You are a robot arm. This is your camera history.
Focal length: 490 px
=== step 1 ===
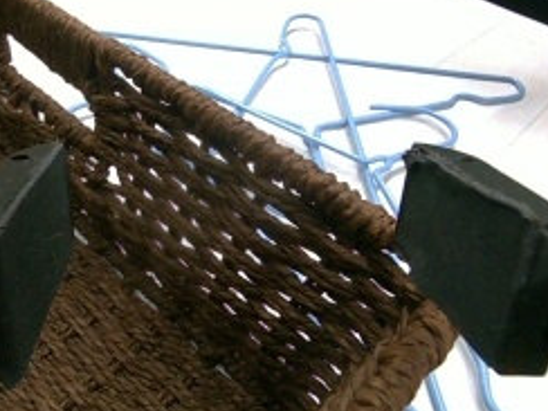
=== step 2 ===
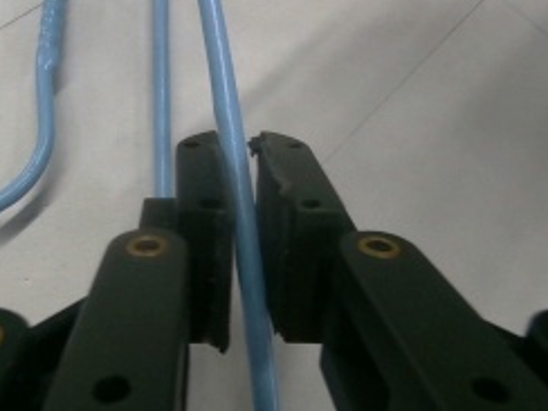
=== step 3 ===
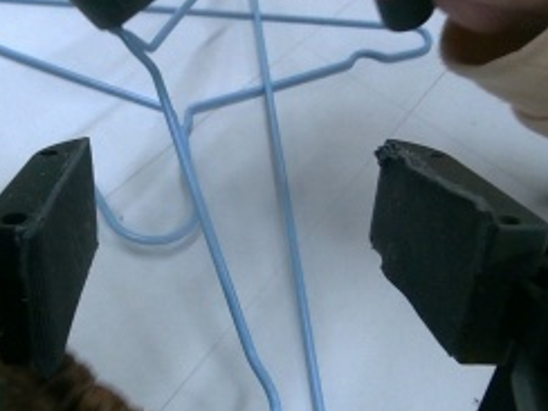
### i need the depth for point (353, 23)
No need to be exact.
15 inches.

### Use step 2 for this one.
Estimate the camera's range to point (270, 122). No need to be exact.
6 inches.

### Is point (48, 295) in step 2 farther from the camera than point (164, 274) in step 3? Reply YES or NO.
NO.

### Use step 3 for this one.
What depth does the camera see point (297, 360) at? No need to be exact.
9 inches.

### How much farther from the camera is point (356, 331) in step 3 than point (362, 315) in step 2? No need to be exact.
7 inches.

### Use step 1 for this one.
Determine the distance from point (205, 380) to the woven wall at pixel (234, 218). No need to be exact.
3 inches.

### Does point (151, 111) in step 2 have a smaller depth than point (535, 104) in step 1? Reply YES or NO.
YES.

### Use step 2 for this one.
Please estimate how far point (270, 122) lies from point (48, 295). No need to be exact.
3 inches.

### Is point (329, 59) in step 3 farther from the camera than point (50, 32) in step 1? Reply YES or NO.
YES.

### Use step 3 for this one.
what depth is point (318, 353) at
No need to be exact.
9 inches.

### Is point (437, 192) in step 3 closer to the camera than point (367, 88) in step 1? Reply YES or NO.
YES.

